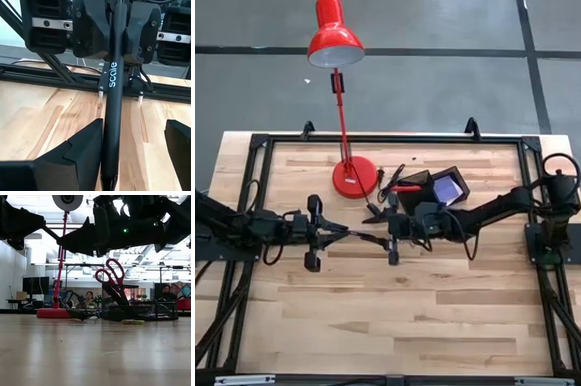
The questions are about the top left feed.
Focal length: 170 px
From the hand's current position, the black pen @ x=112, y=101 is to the left.
